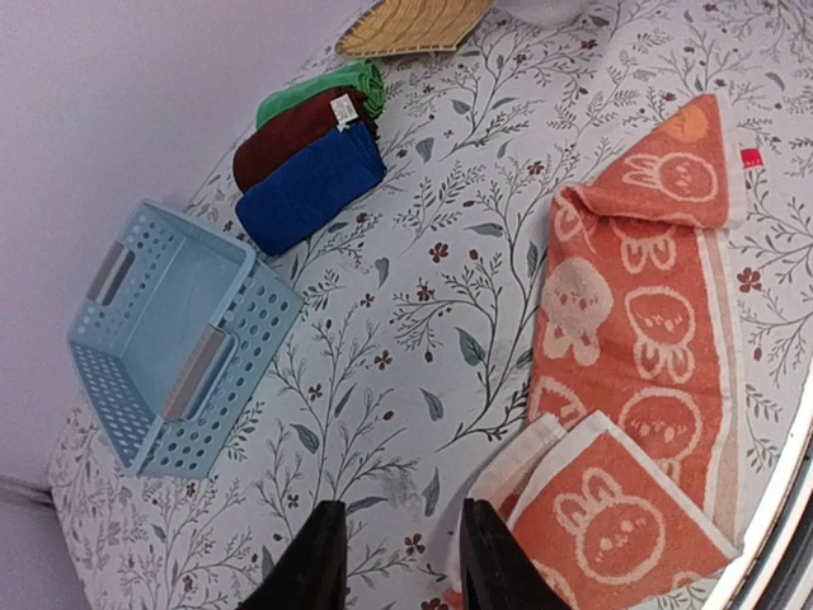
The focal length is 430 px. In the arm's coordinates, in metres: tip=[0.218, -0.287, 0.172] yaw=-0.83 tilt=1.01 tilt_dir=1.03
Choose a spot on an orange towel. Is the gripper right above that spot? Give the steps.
Orange towel: pixel (637, 343)
Where the gripper would land: (520, 512)
Error right in the image ≈ 0.079 m
Error up in the image ≈ 0.085 m
Image right, in the arm's axes = (cos(yaw), sin(yaw)) = (cos(-0.83), sin(-0.83)) = (0.675, -0.738)
Image up, in the arm's axes = (-sin(yaw), cos(yaw)) = (0.738, 0.675)
Move = error right * image right + error up * image up = 0.079 * (0.675, -0.738) + 0.085 * (0.738, 0.675) = (0.116, -0.001) m
Goal = tip + move = (0.218, -0.287) + (0.116, -0.001) = (0.334, -0.288) m
Length of the move = sqrt(0.116^2 + (-0.001)^2) = 0.116 m
Lined up (within 0.02 m)? 0.116 >= 0.02, so no
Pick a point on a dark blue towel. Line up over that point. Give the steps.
Dark blue towel: pixel (332, 172)
Where the gripper would land: (520, 512)
Error right in the image ≈ -0.123 m
Error up in the image ≈ 0.273 m
Image right, in the arm's axes = (cos(yaw), sin(yaw)) = (cos(-0.83), sin(-0.83)) = (0.675, -0.738)
Image up, in the arm's axes = (-sin(yaw), cos(yaw)) = (0.738, 0.675)
Move = error right * image right + error up * image up = -0.123 * (0.675, -0.738) + 0.273 * (0.738, 0.675) = (0.118, 0.275) m
Goal = tip + move = (0.218, -0.287) + (0.118, 0.275) = (0.336, -0.012) m
Length of the move = sqrt(0.118^2 + 0.275^2) = 0.299 m
Lined up to begin with (within 0.02 m)? 0.299 >= 0.02, so no
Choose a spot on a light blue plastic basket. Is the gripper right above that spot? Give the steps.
Light blue plastic basket: pixel (179, 329)
Where the gripper would land: (520, 512)
Error right in the image ≈ -0.352 m
Error up in the image ≈ 0.185 m
Image right, in the arm's axes = (cos(yaw), sin(yaw)) = (cos(-0.83), sin(-0.83)) = (0.675, -0.738)
Image up, in the arm's axes = (-sin(yaw), cos(yaw)) = (0.738, 0.675)
Move = error right * image right + error up * image up = -0.352 * (0.675, -0.738) + 0.185 * (0.738, 0.675) = (-0.101, 0.385) m
Goal = tip + move = (0.218, -0.287) + (-0.101, 0.385) = (0.117, 0.098) m
Length of the move = sqrt((-0.101)^2 + 0.385^2) = 0.398 m
Lined up (within 0.02 m)? 0.398 >= 0.02, so no
